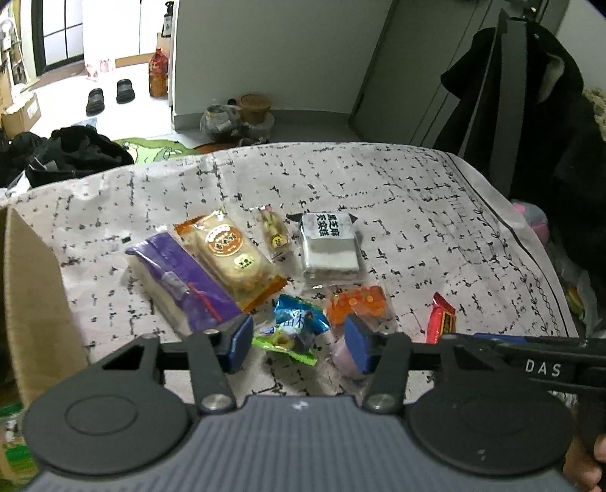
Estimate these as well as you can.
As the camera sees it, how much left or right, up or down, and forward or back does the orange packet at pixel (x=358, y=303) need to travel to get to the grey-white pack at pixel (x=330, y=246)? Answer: 20 mm left; 46 mm up; 28 mm forward
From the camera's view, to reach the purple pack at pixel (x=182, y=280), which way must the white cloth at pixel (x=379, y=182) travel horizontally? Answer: left
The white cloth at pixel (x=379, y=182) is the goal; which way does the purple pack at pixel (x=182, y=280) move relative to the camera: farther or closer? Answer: farther
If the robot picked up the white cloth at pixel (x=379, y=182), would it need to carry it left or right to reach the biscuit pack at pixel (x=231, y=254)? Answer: left
